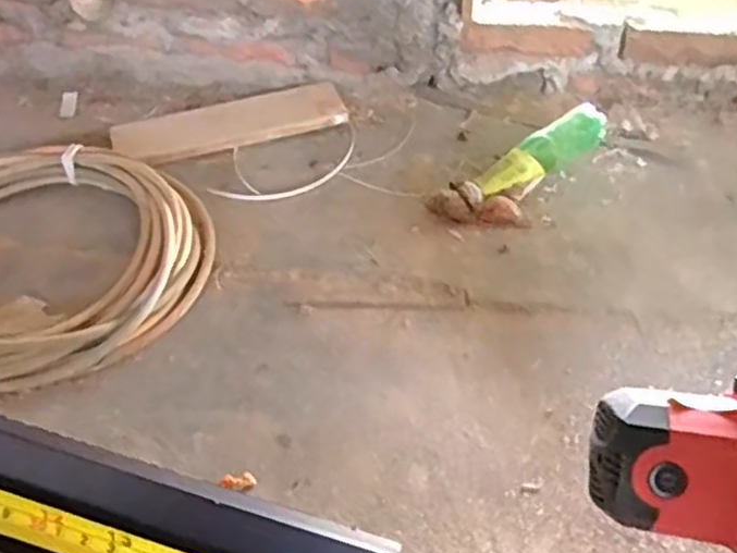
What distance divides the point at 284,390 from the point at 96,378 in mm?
208

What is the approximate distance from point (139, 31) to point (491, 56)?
1.791 ft

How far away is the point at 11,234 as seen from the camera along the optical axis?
1.01 m

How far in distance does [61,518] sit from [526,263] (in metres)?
0.77

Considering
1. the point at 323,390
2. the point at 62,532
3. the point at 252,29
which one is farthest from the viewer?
the point at 252,29

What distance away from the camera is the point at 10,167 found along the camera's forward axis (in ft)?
3.40

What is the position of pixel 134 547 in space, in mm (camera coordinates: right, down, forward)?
(-78, 91, 254)

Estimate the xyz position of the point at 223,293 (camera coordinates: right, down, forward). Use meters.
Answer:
(-0.175, 0.020, 0.924)

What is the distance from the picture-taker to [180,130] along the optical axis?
45.41 inches

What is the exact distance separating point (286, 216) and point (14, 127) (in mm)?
511

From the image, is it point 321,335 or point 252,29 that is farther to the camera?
point 252,29

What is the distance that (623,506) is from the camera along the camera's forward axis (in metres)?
0.54

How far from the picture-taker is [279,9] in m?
1.16

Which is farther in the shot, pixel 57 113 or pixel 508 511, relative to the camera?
pixel 57 113

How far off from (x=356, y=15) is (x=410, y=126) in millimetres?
186

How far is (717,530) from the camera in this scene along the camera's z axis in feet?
1.73

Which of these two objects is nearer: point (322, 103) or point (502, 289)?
point (502, 289)

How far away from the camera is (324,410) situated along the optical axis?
0.81 meters

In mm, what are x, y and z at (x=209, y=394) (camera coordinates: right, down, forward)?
(-174, 129, 833)

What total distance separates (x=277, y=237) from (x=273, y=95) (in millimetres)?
310

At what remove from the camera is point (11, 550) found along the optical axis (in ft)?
0.85

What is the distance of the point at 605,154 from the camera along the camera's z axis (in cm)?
110.2

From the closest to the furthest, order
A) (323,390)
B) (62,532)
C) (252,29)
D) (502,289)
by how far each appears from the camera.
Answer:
(62,532) → (323,390) → (502,289) → (252,29)
